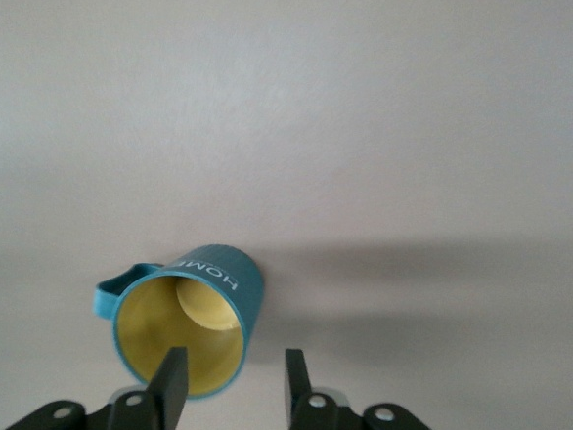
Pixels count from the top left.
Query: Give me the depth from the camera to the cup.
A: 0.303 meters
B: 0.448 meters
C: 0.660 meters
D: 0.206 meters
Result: A
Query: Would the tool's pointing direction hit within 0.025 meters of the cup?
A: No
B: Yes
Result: A
